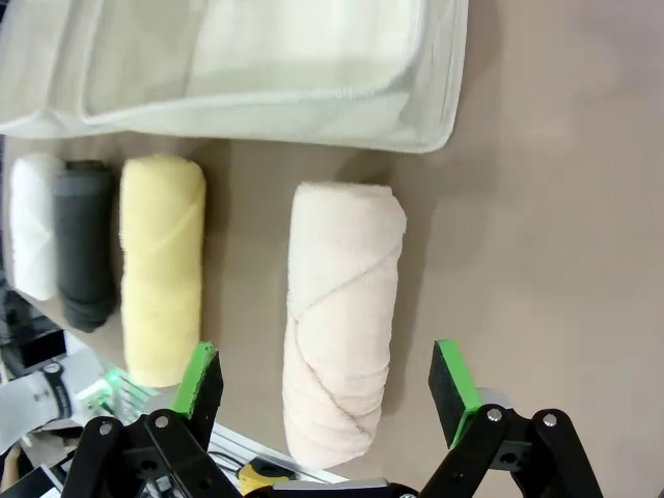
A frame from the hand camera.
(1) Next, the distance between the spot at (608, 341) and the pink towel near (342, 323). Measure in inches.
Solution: 8.0 in.
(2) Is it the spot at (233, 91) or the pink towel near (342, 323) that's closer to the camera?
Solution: The pink towel near (342, 323).
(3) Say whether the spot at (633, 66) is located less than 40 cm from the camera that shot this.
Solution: Yes.
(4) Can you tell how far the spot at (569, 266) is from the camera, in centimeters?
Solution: 23.2 cm.
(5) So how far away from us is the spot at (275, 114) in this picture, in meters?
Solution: 0.187 m.
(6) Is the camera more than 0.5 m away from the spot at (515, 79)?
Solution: No.
